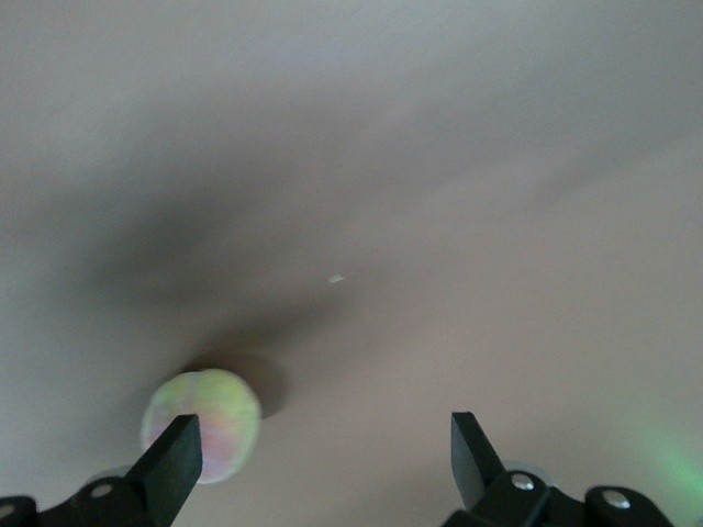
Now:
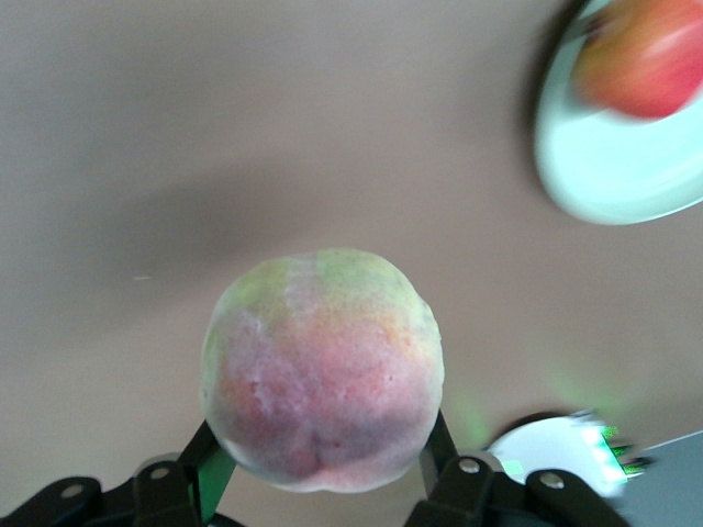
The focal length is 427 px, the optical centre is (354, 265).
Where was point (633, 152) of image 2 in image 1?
out of view
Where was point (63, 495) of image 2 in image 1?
on the gripper
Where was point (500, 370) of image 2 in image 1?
out of view
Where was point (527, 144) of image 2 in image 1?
out of view
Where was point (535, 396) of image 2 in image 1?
out of view
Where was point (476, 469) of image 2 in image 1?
on the gripper
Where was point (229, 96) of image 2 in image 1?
[465, 33]
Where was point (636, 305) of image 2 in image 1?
out of view
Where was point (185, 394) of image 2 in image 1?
[356, 441]
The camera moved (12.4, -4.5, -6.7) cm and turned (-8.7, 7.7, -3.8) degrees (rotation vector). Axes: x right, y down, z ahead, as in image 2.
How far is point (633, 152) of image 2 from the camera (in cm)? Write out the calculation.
Same point in image 1: out of view, so can't triangulate
Depth ≈ 34.7 cm
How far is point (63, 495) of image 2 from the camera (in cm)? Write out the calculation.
Same point in image 1: it moves with the camera, so can't triangulate
Depth ≈ 9.8 cm
